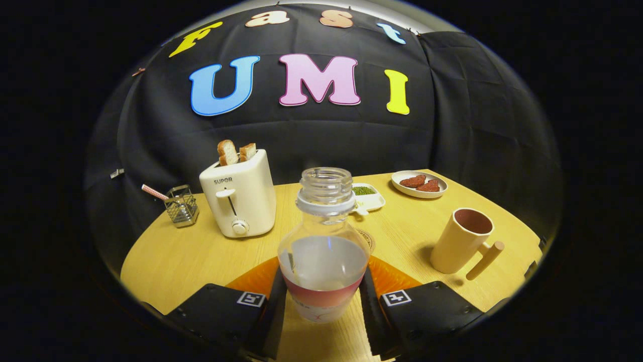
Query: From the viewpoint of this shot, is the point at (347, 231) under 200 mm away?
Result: yes
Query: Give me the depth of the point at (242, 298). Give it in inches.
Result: 2.3 in
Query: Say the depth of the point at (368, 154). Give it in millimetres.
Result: 739 mm
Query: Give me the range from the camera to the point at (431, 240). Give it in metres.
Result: 0.262 m
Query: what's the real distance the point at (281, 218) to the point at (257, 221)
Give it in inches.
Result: 3.5 in
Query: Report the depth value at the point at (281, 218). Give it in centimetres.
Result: 37.7 cm
